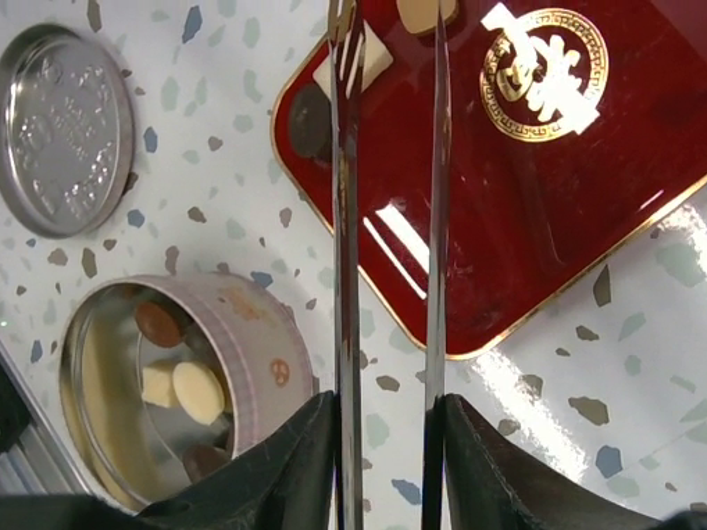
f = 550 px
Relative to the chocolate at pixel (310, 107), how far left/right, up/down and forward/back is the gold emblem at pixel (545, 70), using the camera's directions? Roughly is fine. 11 centimetres to the right, 0 centimetres up and 3 centimetres back
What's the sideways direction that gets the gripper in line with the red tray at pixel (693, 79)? right
